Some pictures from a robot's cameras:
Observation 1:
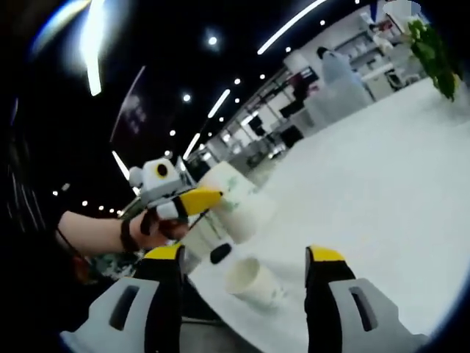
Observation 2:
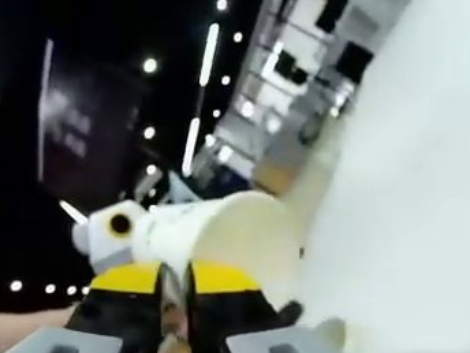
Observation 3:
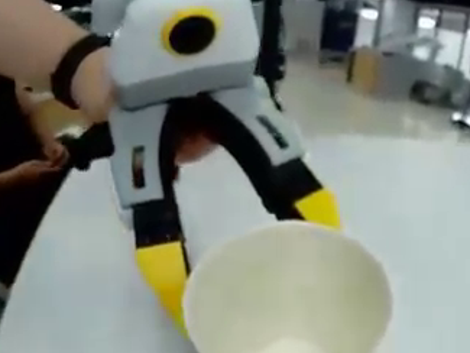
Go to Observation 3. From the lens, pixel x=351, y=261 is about 10.2 centimeters away.
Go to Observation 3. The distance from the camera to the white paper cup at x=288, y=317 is 11.8 centimeters.
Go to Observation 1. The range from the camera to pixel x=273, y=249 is 37.5 centimeters.
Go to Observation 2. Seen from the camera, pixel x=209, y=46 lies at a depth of 437.7 centimeters.
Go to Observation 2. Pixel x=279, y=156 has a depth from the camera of 559.7 centimeters.
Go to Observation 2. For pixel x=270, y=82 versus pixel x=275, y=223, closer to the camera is pixel x=275, y=223.
